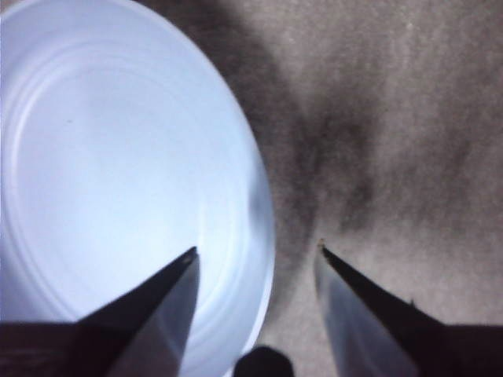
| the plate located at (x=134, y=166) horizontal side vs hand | left |
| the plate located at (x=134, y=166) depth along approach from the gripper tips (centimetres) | 6.0 |
